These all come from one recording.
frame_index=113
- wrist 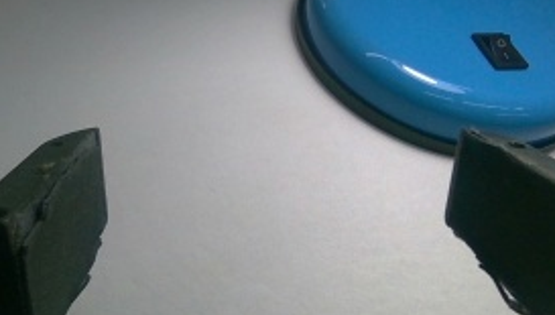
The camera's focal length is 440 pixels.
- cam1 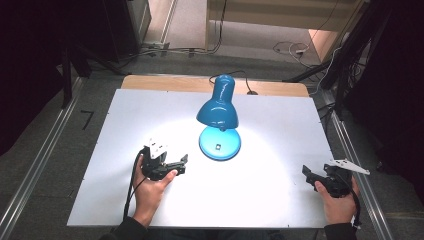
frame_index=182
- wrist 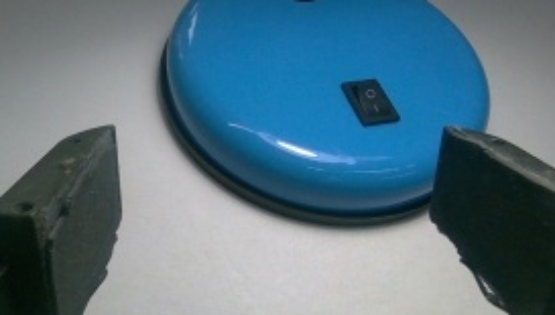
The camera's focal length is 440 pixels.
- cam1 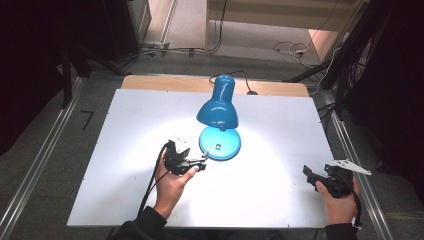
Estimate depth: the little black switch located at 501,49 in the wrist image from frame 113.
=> 19.4 cm
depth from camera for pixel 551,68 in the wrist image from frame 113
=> 19.6 cm
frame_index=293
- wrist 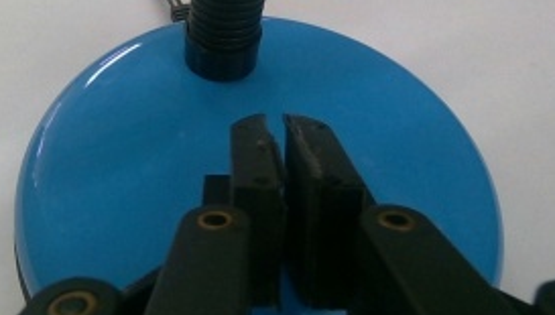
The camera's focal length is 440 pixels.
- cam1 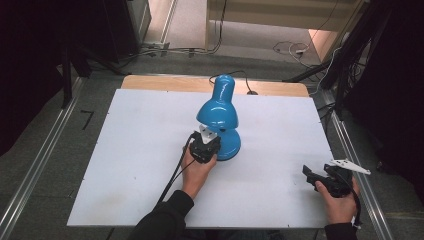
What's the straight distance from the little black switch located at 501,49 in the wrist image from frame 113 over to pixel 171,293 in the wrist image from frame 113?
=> 16.5 cm
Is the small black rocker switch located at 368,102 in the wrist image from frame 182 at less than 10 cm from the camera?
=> Nope
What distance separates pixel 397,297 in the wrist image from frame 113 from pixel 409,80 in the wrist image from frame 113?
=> 8.3 cm
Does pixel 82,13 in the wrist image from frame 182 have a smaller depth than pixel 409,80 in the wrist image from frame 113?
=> Nope
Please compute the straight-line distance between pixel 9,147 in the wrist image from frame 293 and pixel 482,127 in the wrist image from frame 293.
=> 17.8 cm
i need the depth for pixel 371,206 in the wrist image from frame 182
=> 16.2 cm
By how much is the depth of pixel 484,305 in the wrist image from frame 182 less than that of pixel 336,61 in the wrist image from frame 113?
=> 3.3 cm
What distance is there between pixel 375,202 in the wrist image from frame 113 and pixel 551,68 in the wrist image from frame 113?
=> 10.0 cm
